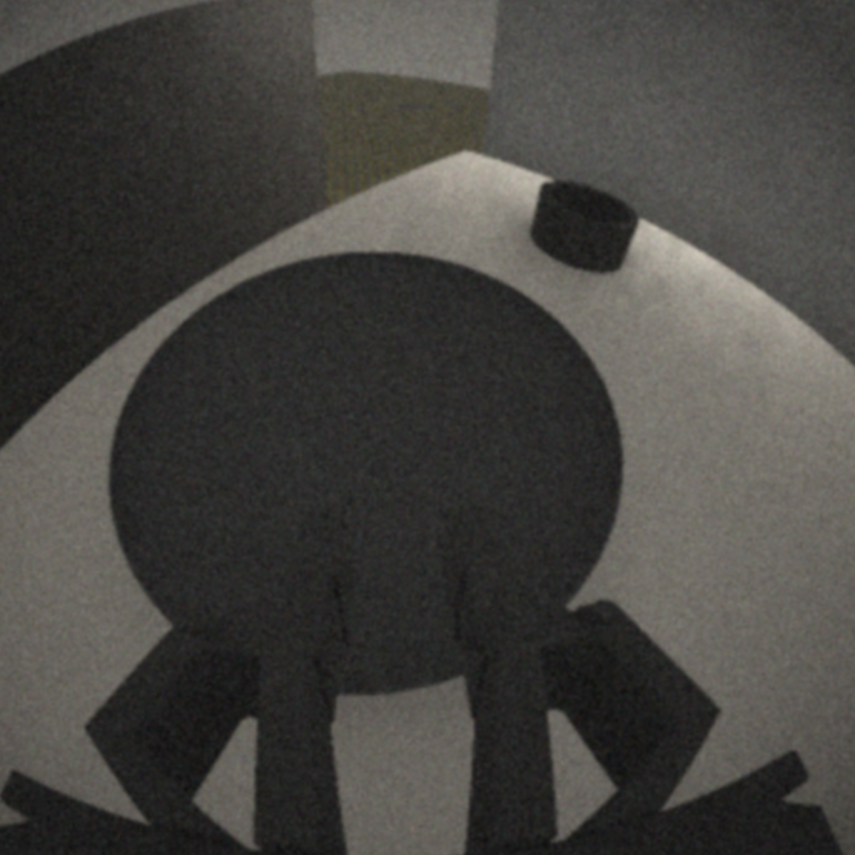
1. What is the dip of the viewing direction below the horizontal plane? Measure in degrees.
Approx. 55 deg.
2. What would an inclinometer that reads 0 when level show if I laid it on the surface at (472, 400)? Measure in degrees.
Approx. 0 deg.
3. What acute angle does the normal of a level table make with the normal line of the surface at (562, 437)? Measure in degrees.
Approx. 24 deg.
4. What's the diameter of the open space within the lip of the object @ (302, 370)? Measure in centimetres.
Approx. 26.2 centimetres.
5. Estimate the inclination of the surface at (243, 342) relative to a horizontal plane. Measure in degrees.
Approx. 23 deg.
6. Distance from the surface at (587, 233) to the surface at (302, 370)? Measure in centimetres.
Approx. 25.1 centimetres.
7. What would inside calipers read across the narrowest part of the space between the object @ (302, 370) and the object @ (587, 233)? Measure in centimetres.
Approx. 11.2 centimetres.
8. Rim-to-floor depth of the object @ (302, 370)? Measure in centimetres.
Approx. 3.1 centimetres.
